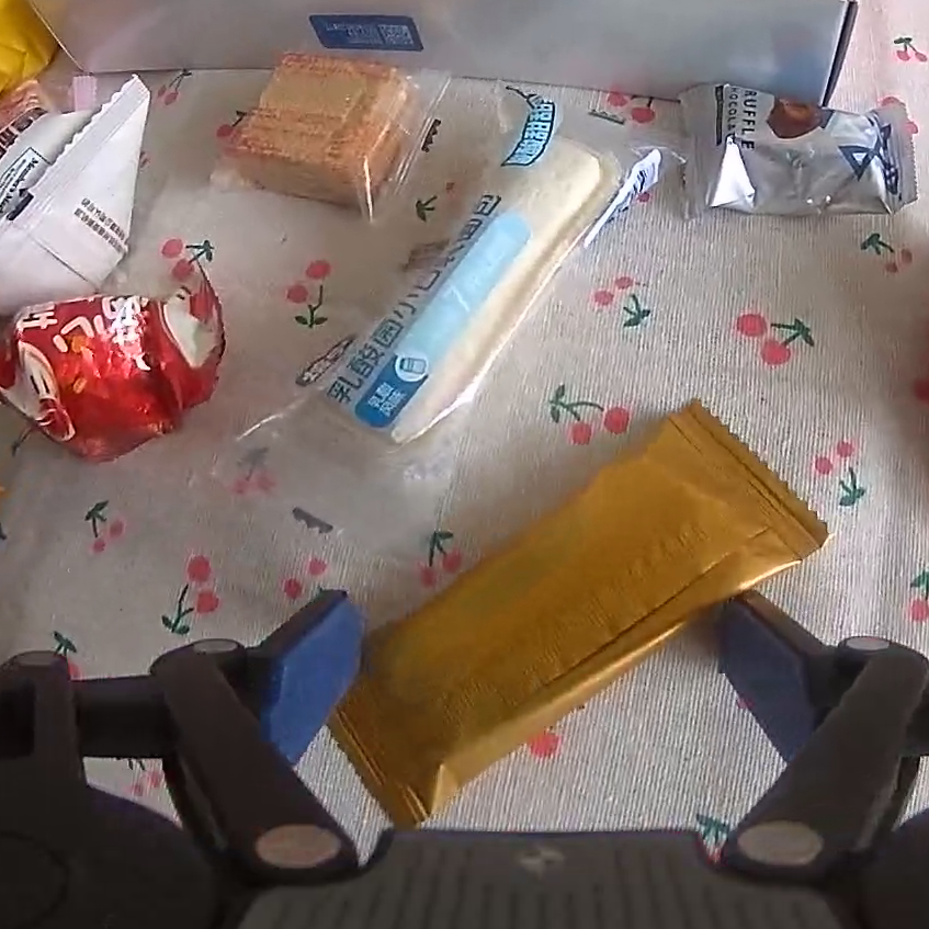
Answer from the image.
When swapping the silver truffle pack near 796,167 and the gold bar wrapper, which object travels toward the right of the frame: the gold bar wrapper or the silver truffle pack near 796,167?
Answer:
the gold bar wrapper
In image coordinates where x increases rightward, what sign, negative or positive, does the horizontal displacement from the silver truffle pack near 796,167 to the gold bar wrapper have?
Answer:
negative
Starting at the middle of the photo, does the path to the white triangular pack near 51,212 head towards or away from the right border?
Answer:
away from
Measuring distance in pixels from the image's bottom edge, which of the silver truffle pack near 796,167 or the gold bar wrapper is closer?
Answer:
the gold bar wrapper
If the left half of the photo were blacked out, could you still see the white triangular pack near 51,212?
Answer:
no
With x increasing rightward, is the step dx from the wafer pack near 324,128 to the image centre positive?
Answer:
yes
